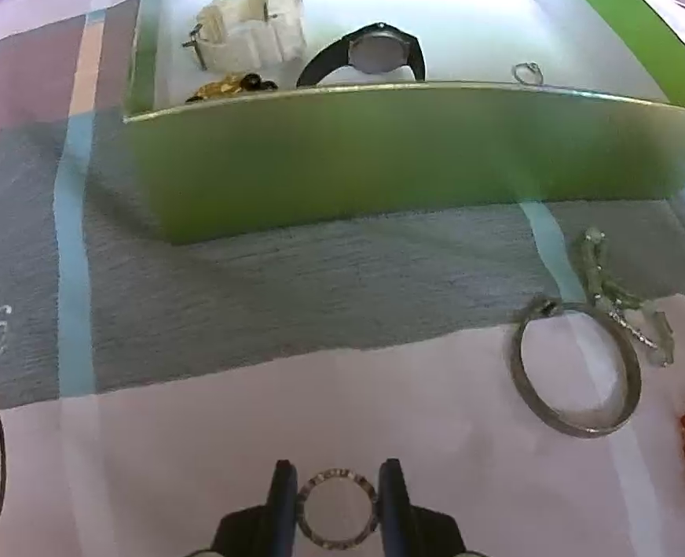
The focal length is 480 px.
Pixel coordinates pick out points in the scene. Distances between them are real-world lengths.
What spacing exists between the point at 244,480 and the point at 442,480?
0.068 meters

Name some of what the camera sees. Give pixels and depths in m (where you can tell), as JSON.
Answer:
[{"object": "tiny ring", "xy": [527, 74]}, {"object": "small sparkly ring", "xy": [337, 510]}, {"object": "bed", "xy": [177, 291], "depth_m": 0.178}, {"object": "silver bangle", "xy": [574, 367]}, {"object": "green box", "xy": [415, 142], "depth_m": 0.164}, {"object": "white watch", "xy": [249, 29], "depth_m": 0.210}]

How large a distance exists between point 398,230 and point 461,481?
0.336 ft

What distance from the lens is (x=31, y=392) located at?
15.2 centimetres

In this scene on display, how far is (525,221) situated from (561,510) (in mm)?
126

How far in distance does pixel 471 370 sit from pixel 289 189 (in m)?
0.095

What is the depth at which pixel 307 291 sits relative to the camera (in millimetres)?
183

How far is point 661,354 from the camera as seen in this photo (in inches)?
7.36

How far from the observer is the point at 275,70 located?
0.241 m

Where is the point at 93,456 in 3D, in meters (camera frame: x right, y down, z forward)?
(-0.088, 0.060, 0.144)

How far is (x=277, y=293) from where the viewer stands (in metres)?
0.181

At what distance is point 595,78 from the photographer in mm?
272

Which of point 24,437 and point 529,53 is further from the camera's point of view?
point 529,53

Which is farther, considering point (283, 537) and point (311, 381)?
point (311, 381)

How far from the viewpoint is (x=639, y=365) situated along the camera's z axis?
0.183m

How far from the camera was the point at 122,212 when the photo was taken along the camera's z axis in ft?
0.632

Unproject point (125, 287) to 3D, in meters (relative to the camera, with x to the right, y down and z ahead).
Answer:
(-0.085, 0.001, 0.176)

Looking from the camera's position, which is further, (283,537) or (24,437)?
(24,437)
